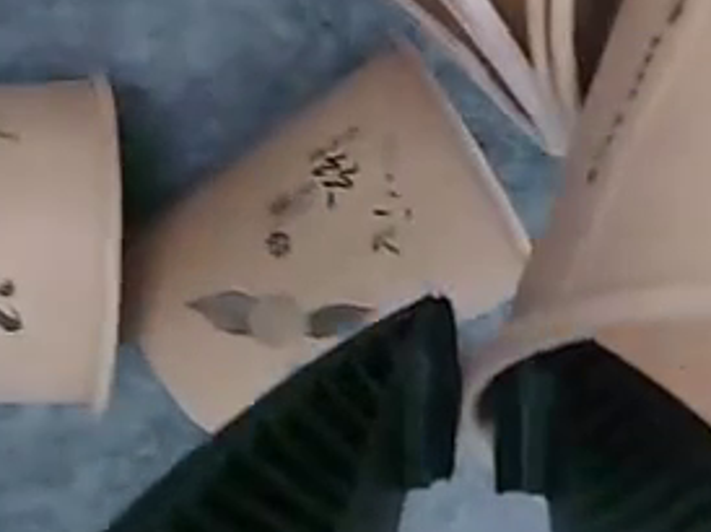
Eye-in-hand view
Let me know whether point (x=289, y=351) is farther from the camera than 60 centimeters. nope
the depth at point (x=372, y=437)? I'd estimate 11.2 centimeters.
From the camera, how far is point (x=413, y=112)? That's 26.7 centimeters.
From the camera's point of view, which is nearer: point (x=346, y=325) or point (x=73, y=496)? The nearer one is point (x=346, y=325).
